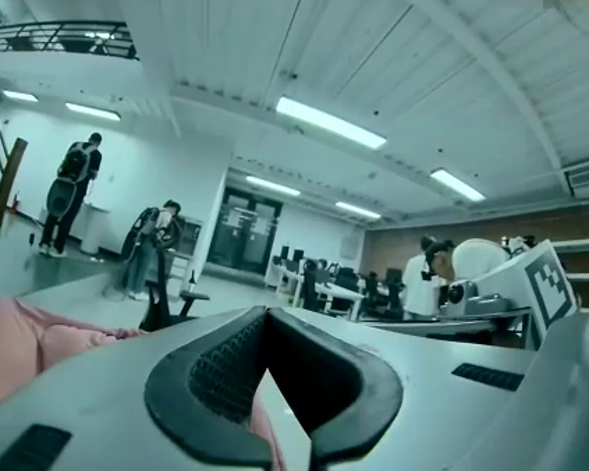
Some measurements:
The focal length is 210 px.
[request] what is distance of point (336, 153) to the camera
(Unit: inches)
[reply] Approximately 126.4 in.
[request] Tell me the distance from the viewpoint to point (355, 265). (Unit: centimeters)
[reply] It's about 505.1 cm away.
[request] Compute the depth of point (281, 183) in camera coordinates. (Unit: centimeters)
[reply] It's 442.7 cm away.
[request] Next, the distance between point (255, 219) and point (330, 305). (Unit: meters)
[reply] ~2.475 m
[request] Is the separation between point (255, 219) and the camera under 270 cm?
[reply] no
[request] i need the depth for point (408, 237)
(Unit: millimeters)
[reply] The camera is 4583 mm from point (408, 237).
